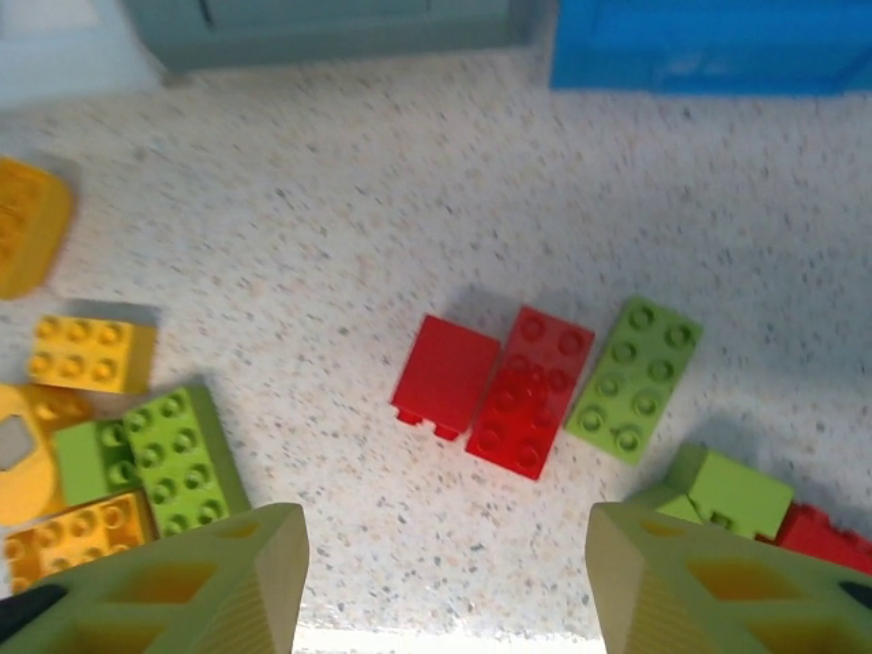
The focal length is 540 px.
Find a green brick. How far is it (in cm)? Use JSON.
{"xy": [616, 414], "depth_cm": 21.4}
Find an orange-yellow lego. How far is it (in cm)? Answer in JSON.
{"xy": [34, 196], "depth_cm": 25.0}
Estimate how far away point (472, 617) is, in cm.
22.2
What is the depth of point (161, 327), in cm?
25.5
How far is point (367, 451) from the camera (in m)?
0.235
